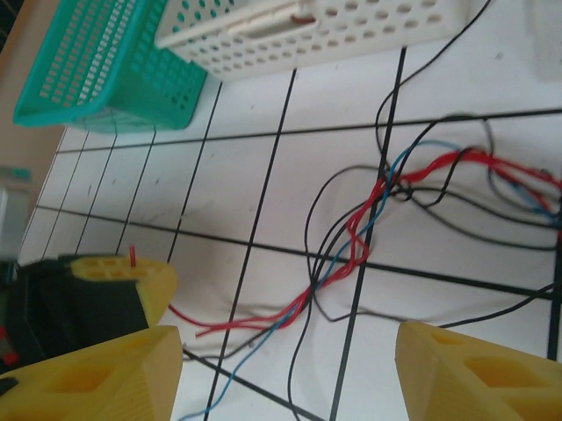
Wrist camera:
Operator: Is the horizontal gap from the teal basket located at (116, 65) to the right edge bigger than half the image width?
Robot: yes
Operator: Is a small rightward camera yaw a good way to centre the teal basket located at (116, 65)?
Robot: no
